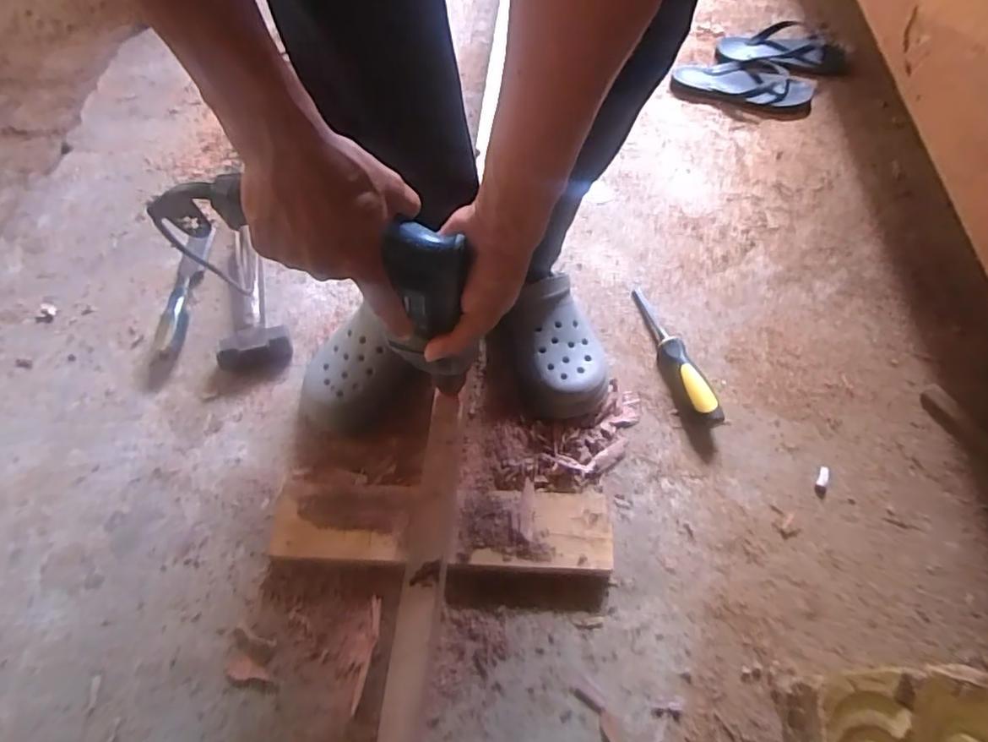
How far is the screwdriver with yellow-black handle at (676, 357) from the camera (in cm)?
77.0
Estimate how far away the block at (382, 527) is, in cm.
64.1
